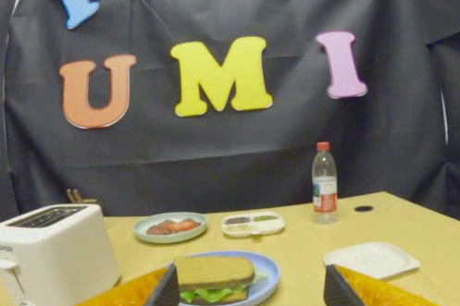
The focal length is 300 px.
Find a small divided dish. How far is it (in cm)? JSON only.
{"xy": [253, 224], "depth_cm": 74.0}
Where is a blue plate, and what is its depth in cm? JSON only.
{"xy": [259, 291], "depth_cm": 38.6}
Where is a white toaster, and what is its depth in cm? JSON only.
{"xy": [52, 256], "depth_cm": 26.6}
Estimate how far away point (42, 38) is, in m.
0.925
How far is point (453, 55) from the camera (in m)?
0.986
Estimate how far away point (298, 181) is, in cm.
108.8
